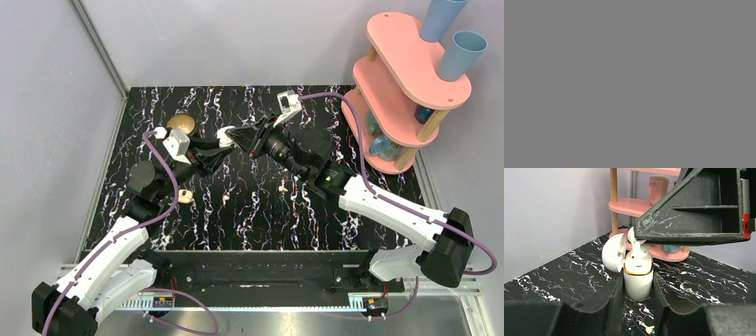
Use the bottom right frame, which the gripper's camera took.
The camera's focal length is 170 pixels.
The z-distance from the camera to the white charging case near <638, 281> is 5in.
